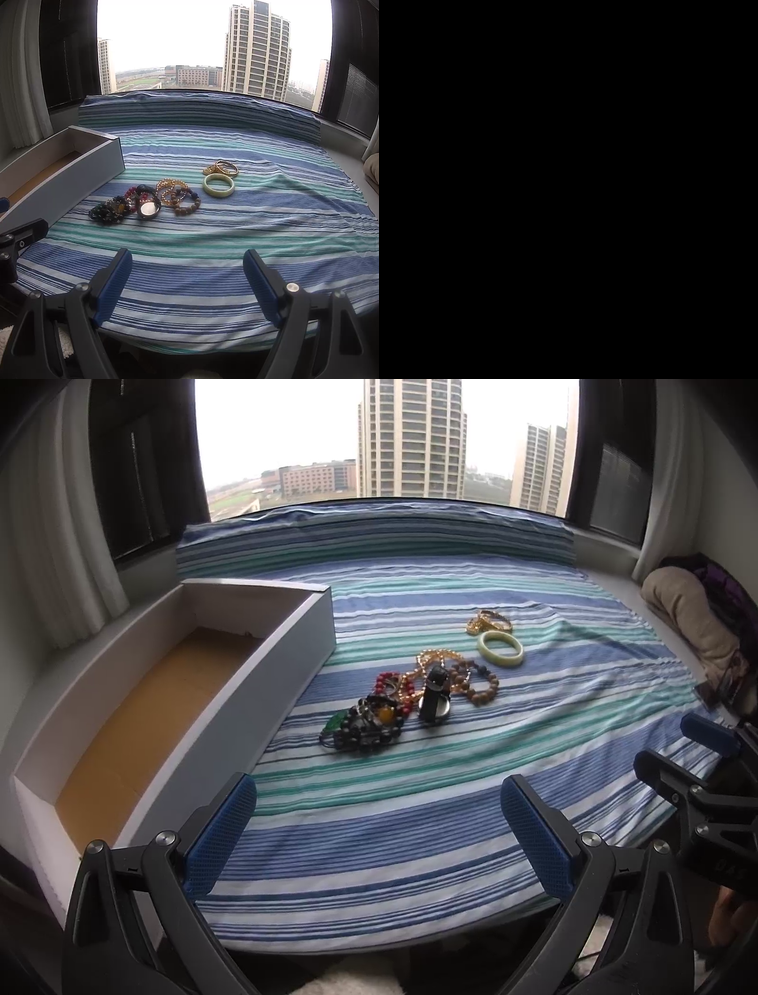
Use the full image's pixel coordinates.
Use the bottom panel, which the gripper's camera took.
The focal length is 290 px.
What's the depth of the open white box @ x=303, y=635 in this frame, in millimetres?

337 millimetres

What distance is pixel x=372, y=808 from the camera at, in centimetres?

26.9 centimetres

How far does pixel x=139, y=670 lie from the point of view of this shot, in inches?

15.1 inches

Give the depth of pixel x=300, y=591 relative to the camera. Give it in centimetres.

36.6 centimetres

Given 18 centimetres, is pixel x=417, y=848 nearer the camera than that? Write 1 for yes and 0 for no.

0

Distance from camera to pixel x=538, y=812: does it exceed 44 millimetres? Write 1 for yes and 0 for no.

1

